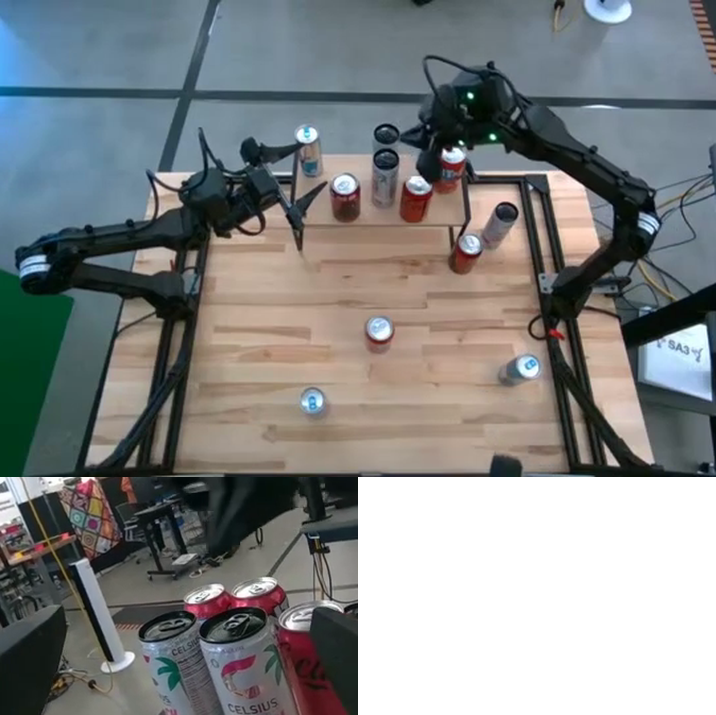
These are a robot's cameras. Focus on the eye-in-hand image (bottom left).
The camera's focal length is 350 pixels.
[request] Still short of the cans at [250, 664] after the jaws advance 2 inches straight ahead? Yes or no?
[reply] yes
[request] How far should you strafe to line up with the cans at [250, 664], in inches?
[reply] Looks like 2 inches right.
